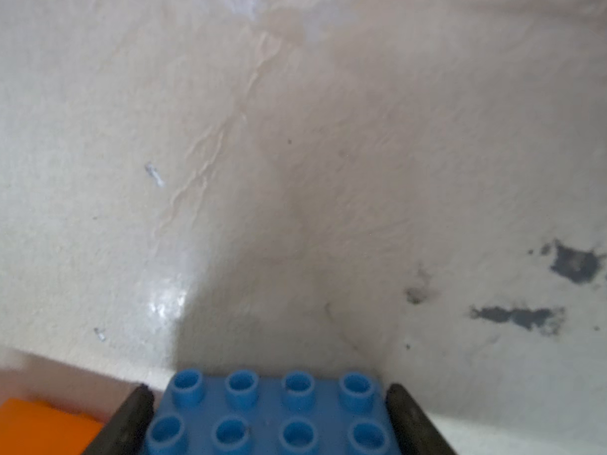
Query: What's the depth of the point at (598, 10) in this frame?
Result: About 3.1 in.
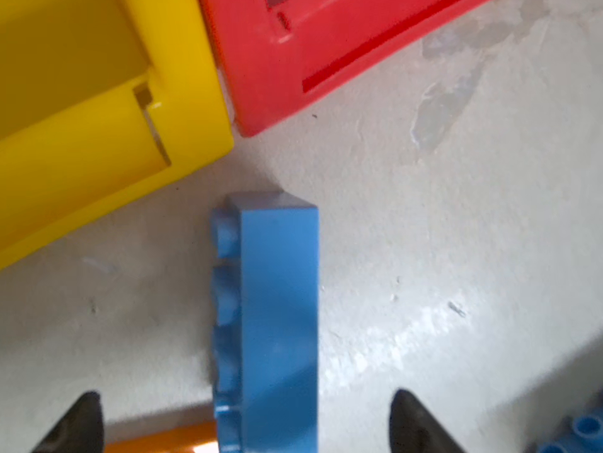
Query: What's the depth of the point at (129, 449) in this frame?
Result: About 5.1 in.
